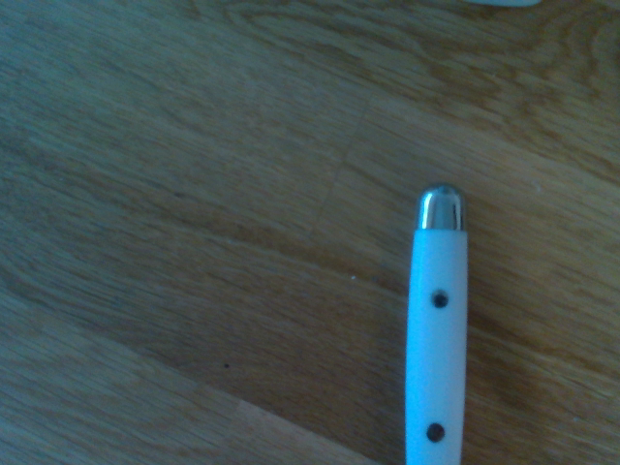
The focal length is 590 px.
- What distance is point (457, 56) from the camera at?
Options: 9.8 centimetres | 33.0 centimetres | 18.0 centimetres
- 18.0 centimetres
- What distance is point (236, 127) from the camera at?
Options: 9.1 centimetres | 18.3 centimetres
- 18.3 centimetres
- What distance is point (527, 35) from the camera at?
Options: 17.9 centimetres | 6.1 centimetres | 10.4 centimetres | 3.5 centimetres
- 17.9 centimetres
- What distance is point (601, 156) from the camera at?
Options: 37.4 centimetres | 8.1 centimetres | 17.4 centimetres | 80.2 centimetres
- 17.4 centimetres
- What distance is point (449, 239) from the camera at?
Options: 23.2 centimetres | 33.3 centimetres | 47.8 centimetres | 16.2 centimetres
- 16.2 centimetres
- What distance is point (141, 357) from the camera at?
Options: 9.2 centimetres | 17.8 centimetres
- 17.8 centimetres
